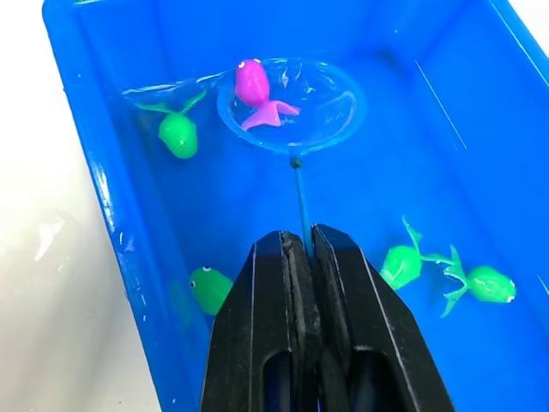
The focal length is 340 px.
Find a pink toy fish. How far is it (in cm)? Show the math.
Location: (252, 89)
Edges: (260, 62), (271, 125)
Apparent span = sqrt((271 - 260)^2 + (125 - 62)^2) = 64 px
Physical span: about 3.4 cm
Depth = focal length * physical span / apparent span = 340 * 3.4 / 64 = 18.1 cm
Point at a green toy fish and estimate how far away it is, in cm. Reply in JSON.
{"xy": [177, 129], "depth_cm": 17.4}
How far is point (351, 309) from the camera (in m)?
0.06
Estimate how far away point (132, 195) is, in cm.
11.5
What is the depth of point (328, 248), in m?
0.07
